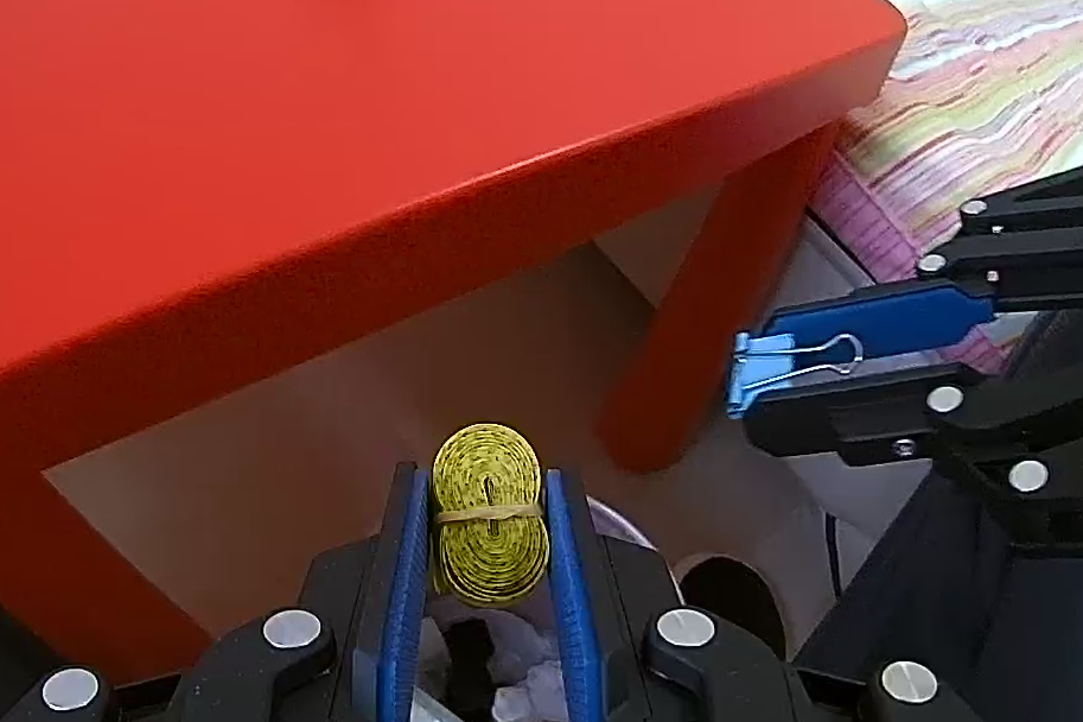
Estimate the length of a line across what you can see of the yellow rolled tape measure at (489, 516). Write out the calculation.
Real size: about 3.2 cm
Edge pixels: (487, 421), (492, 608)
Apparent size = sqrt((492 - 487)^2 + (608 - 421)^2) = 187 px
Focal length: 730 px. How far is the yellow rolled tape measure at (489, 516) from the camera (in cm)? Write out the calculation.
Depth = focal length * real size / apparent size = 730 * 3.2 / 187 = 12.5 cm
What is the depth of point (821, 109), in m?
0.303
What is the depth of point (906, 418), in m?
0.130
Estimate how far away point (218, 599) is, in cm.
54.5
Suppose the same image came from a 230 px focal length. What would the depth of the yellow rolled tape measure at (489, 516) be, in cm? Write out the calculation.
Depth = focal length * real size / apparent size = 230 * 3.2 / 187 = 3.9 cm
